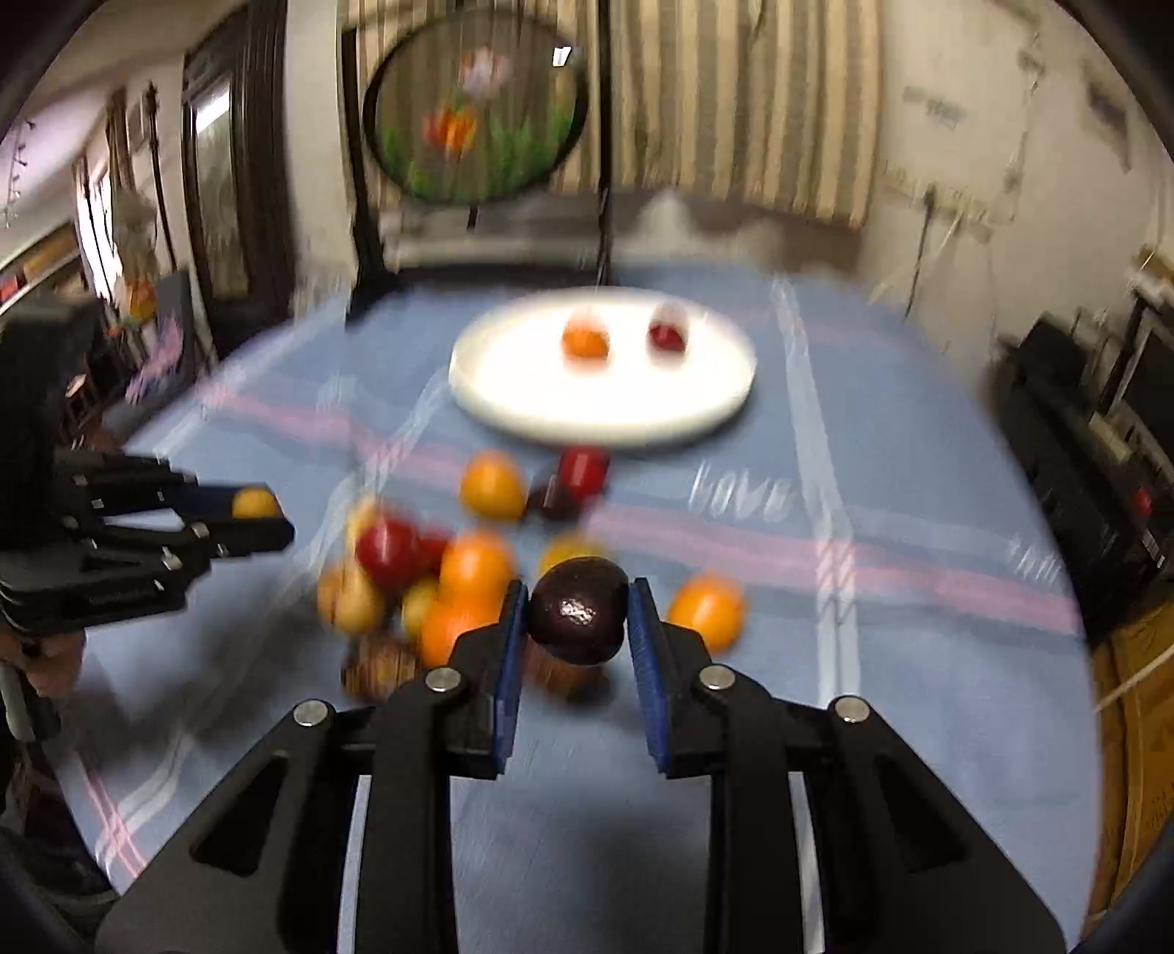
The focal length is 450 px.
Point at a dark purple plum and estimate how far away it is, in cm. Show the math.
Position in the image: (578, 610)
Opposite edges: (574, 666), (580, 557)
Apparent size = sqrt((580 - 574)^2 + (666 - 557)^2) = 109 px
Physical size: about 3.1 cm
Distance from the camera = focal length * physical size / apparent size = 450 * 3.1 / 109 = 12.8 cm
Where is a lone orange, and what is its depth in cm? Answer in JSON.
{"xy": [706, 610], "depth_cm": 19.0}
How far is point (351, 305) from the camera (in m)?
0.526
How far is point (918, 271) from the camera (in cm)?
80.3
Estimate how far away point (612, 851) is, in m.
0.133
